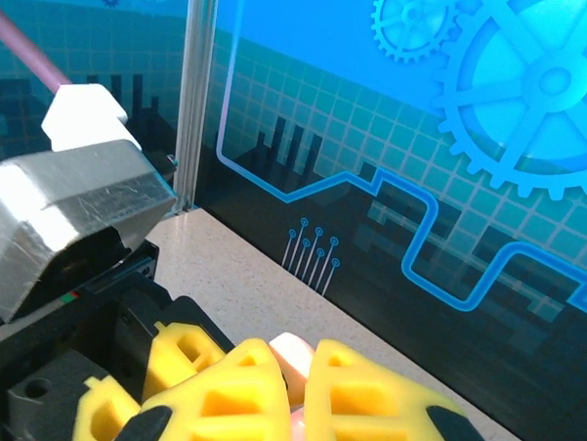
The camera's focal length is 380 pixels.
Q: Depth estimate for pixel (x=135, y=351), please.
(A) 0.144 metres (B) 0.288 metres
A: A
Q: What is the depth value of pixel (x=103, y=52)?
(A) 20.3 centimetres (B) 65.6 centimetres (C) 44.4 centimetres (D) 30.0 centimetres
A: B
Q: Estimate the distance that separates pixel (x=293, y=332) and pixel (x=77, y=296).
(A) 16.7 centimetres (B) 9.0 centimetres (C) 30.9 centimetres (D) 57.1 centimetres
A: D
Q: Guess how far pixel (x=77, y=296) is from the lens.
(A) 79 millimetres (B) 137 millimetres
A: B
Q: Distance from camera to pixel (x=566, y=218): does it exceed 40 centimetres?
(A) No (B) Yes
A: B
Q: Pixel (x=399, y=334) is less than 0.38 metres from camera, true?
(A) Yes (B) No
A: B
